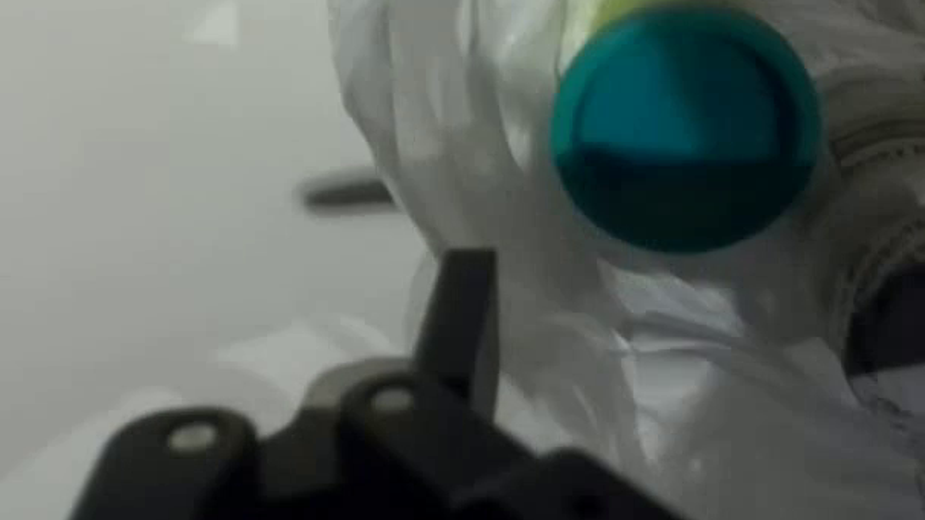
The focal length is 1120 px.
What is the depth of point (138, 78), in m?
0.270
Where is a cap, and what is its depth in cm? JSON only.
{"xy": [683, 116], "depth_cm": 21.2}
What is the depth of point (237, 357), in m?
0.307
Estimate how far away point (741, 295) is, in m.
0.244
